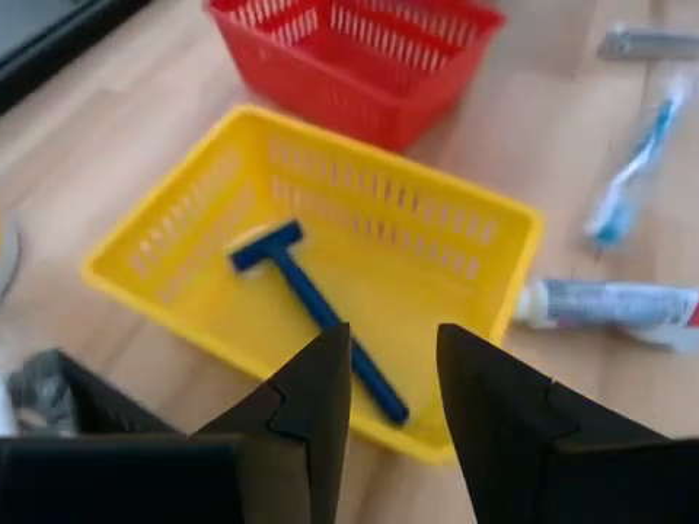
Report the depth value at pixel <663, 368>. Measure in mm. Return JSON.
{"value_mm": 217}
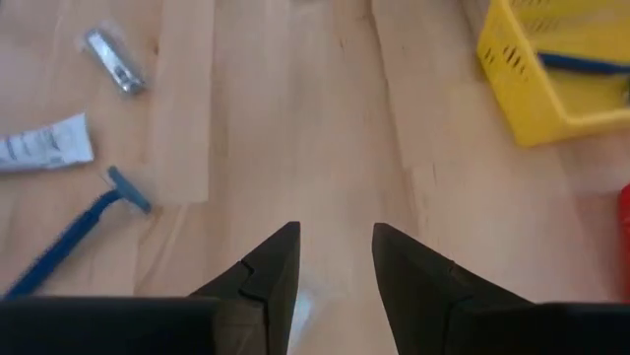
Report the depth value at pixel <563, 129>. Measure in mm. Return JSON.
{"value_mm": 184}
